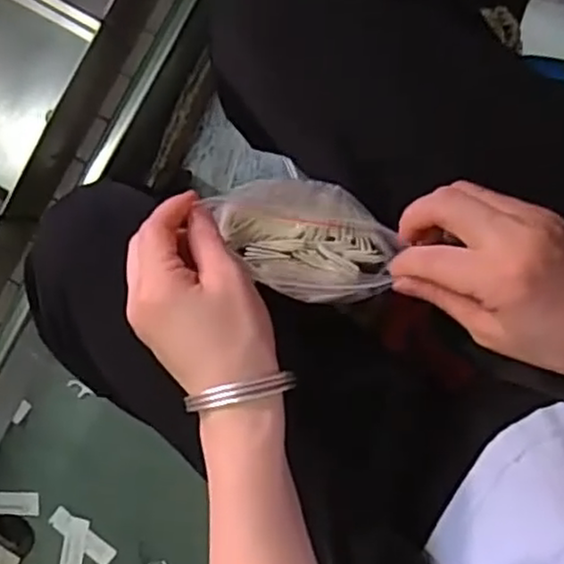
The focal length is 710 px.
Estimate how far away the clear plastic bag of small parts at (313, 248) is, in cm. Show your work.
Endpoints: (222, 238), (398, 239)
Actual size ≈ 11.3 cm
Size in the image = √((398 - 222)² + (239 - 238)²) = 176 px
Distance from the camera = focal length × actual size / size in the image = 710 × 11.3 / 176 = 45.6 cm
